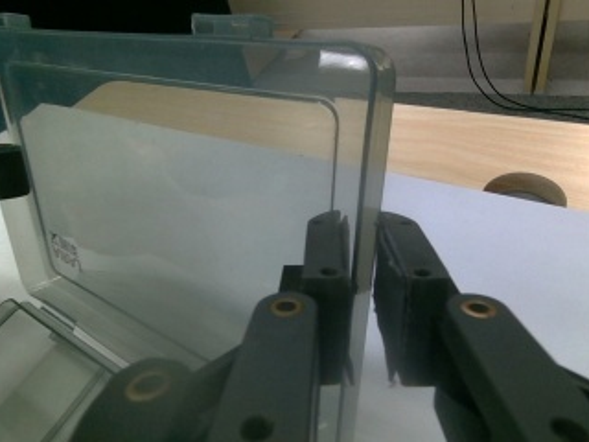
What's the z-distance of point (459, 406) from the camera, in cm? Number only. 5.9
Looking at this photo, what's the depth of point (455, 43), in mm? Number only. 1500
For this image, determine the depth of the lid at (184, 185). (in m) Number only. 0.168
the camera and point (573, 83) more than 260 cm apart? nope
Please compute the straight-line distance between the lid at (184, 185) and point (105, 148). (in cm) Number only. 4.8
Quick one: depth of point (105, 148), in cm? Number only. 18.7
